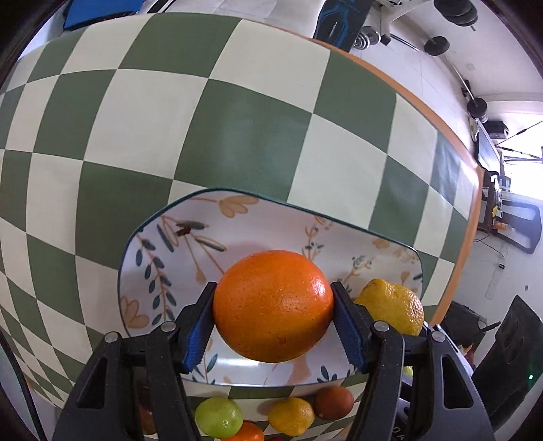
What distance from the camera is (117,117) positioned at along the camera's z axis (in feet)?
0.319

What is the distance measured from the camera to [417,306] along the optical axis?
0.370 ft

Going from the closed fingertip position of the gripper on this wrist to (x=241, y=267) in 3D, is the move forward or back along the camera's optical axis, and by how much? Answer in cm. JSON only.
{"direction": "back", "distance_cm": 3.4}

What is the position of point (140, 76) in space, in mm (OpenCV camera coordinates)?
(-94, -108, 93)

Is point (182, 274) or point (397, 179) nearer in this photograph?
point (182, 274)

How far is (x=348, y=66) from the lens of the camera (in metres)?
0.128

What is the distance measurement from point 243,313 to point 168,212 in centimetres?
6.4

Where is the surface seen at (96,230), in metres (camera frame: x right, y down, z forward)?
(-0.128, 0.000, 0.110)

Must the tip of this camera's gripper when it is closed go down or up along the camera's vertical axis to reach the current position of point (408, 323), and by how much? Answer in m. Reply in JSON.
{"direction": "down", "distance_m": 0.027}

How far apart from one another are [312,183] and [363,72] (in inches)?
4.70

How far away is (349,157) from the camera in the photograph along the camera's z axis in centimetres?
14.8

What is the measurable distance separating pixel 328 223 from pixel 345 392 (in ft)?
0.748

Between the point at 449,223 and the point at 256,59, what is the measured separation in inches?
11.57

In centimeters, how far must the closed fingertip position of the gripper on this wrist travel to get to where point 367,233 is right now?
7.4

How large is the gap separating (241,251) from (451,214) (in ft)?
0.908

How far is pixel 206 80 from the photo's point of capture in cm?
10.8

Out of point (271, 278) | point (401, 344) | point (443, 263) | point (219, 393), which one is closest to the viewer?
point (401, 344)

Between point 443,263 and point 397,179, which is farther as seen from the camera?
point 443,263

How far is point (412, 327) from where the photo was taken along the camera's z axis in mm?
104

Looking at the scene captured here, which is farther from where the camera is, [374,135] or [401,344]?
[374,135]

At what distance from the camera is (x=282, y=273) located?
0.303 feet

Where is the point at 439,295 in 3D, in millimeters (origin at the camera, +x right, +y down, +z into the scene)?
(267, 105, 243)

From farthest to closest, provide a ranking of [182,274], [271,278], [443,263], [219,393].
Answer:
[443,263] > [219,393] > [182,274] > [271,278]

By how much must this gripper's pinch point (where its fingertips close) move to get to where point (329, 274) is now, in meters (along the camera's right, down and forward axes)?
(0.044, 0.001, 0.028)

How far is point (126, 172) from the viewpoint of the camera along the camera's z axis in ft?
0.359

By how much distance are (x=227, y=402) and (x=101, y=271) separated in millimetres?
174

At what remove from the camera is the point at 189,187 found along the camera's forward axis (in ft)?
0.407
